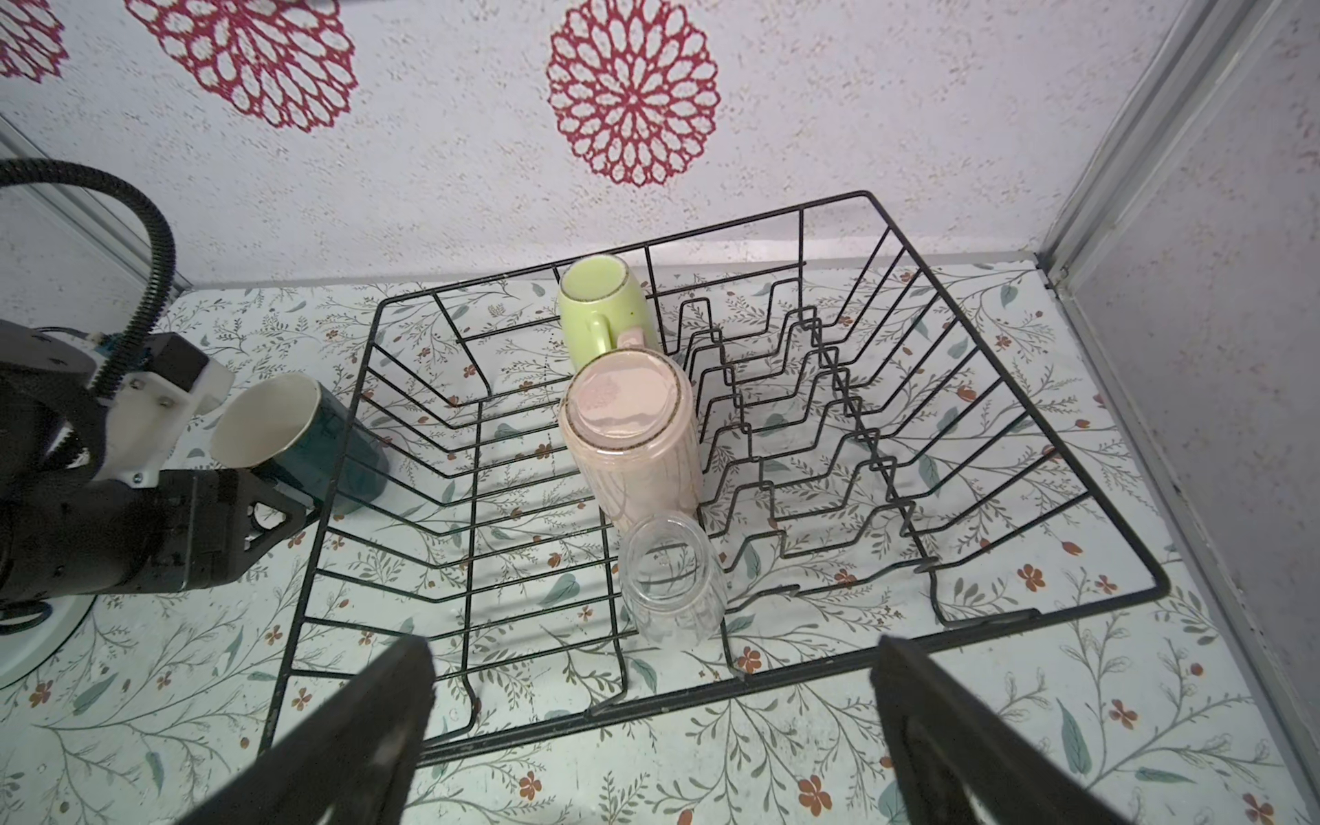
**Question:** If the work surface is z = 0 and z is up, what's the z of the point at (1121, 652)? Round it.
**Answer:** approx. 0.00 m

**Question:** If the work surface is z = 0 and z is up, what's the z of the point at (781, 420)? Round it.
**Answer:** approx. 0.00 m

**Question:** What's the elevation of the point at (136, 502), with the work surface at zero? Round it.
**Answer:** approx. 0.16 m

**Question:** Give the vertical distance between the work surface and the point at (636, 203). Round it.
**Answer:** approx. 0.06 m

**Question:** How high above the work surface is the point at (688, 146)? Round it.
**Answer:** approx. 0.12 m

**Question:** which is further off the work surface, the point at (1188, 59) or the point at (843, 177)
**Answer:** the point at (1188, 59)

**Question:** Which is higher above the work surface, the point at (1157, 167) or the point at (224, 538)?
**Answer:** the point at (224, 538)

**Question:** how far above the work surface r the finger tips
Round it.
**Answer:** approx. 0.26 m

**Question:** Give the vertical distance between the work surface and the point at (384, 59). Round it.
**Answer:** approx. 0.22 m

